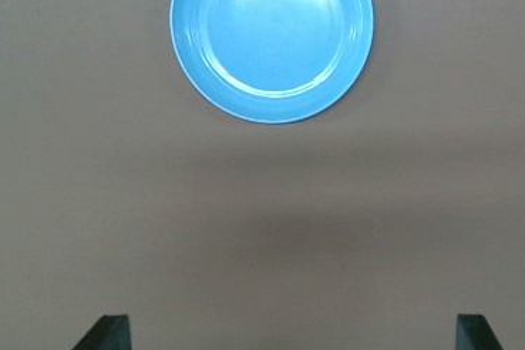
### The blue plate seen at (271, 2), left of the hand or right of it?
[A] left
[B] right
[A]

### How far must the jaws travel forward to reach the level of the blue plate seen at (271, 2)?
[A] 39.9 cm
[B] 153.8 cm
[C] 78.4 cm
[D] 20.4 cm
[A]

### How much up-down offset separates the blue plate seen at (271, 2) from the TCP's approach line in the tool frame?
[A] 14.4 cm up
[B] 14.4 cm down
[A]

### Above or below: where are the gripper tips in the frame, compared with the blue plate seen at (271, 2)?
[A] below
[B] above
[A]

